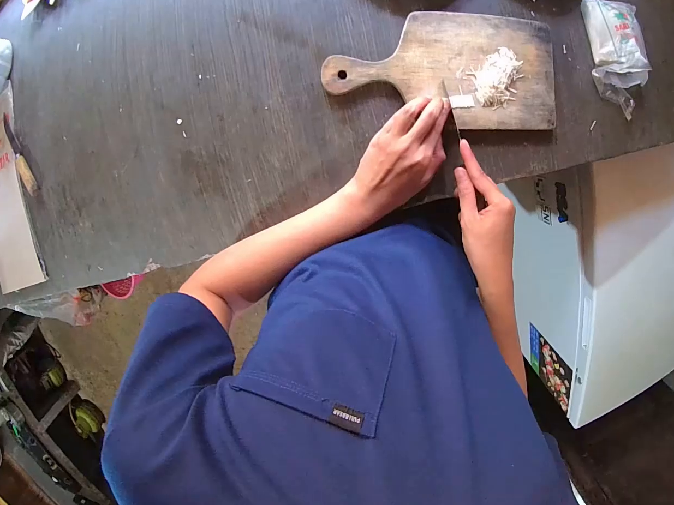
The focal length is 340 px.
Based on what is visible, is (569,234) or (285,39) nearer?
(285,39)

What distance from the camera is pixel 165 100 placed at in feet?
1.342

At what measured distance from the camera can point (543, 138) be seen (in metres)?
0.391

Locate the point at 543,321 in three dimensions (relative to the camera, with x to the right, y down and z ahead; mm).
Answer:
(614, 230, 866)

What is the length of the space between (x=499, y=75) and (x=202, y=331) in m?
0.453

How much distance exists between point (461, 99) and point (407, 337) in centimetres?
30.2

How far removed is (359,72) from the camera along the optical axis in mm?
371

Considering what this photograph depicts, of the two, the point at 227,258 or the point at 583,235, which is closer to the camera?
the point at 227,258

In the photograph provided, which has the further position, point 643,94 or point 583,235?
point 583,235

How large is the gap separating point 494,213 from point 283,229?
24.6 centimetres

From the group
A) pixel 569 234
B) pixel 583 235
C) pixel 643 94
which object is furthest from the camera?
pixel 569 234

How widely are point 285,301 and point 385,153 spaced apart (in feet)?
0.651

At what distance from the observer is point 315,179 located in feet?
1.423

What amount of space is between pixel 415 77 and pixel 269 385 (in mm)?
375

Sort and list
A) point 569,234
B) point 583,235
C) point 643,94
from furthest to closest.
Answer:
point 569,234, point 583,235, point 643,94

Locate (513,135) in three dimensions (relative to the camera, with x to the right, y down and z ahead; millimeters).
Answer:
(241, -159, 393)

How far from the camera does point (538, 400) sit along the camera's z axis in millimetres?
929

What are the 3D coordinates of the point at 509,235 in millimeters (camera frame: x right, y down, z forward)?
(199, -17, 353)

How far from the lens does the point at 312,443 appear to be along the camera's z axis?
176 mm

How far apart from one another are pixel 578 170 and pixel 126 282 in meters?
1.779

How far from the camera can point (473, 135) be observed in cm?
40.0

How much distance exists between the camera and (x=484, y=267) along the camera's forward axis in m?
0.352

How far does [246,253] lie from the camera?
38.9 centimetres
